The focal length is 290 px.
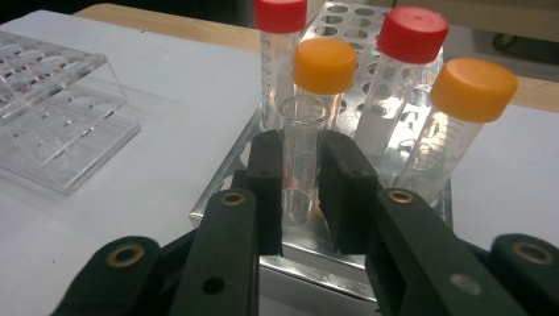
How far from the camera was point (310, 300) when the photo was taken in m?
0.14

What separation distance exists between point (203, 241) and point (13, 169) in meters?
0.26

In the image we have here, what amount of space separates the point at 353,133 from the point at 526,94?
0.32 metres

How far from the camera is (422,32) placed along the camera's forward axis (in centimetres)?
8.9

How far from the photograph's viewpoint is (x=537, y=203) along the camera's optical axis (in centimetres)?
20.7

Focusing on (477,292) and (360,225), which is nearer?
(477,292)

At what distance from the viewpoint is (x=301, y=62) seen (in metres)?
0.09

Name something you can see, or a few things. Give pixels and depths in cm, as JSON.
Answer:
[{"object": "metal rack", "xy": [310, 254], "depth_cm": 10.5}]

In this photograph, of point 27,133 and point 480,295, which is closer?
point 480,295

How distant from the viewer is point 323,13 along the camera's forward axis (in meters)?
0.25

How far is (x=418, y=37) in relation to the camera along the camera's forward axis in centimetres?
9.1

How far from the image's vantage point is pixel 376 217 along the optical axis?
0.07 m

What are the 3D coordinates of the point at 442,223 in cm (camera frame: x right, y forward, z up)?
(3.7, 6.4, -1.5)

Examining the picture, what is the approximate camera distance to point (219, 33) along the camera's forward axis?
0.44m

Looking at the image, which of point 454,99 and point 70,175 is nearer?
point 454,99

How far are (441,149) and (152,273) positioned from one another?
9.4 cm

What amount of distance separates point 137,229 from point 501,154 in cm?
29.1

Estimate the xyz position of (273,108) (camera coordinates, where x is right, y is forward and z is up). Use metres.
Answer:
(-0.003, 0.129, 0.022)
